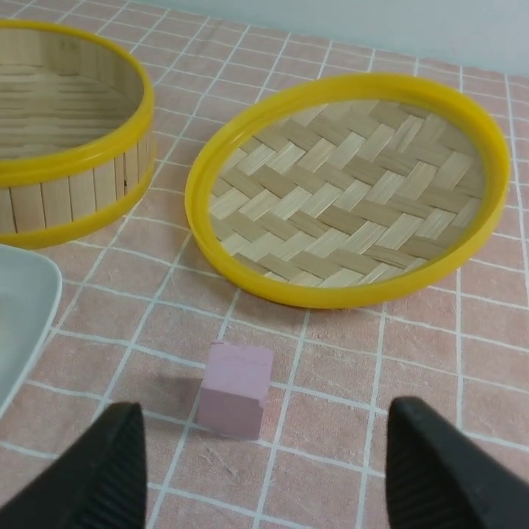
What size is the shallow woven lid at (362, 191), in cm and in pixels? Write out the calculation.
Real size ≈ 19.2 cm
Edge pixels: (209, 212), (483, 175)
Size in the image = √((483 - 209)² + (212 - 175)²) = 276 px
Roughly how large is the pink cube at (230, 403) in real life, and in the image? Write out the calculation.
Real size ≈ 4.7 cm
Edge pixels: (225, 434), (242, 347)
Size in the image = √((242 - 225)² + (434 - 347)²) = 89 px
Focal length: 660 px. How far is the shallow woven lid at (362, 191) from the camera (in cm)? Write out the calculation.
Depth = focal length × real size / size in the image = 660 × 19.2 / 276 = 45.9 cm
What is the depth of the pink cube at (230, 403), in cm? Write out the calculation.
Depth = focal length × real size / size in the image = 660 × 4.7 / 89 = 34.9 cm
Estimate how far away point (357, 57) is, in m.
0.723
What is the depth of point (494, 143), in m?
0.450
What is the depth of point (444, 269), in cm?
40.2
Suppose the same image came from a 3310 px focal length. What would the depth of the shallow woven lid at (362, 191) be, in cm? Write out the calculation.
Depth = focal length × real size / size in the image = 3310 × 19.2 / 276 = 230.3 cm
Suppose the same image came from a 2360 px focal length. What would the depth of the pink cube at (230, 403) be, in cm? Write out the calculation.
Depth = focal length × real size / size in the image = 2360 × 4.7 / 89 = 124.6 cm
